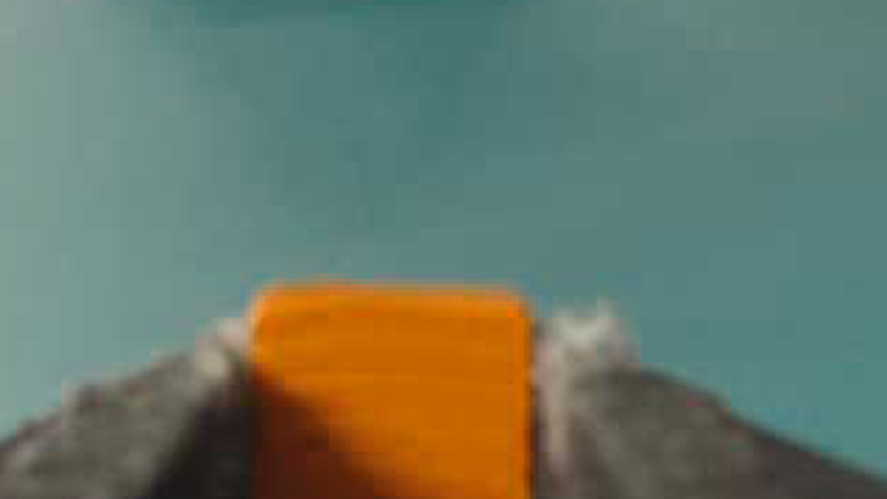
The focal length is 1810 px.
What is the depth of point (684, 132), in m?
0.322
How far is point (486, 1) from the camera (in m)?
0.338
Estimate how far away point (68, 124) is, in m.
0.333
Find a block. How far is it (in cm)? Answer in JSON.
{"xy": [394, 430], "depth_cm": 14.7}
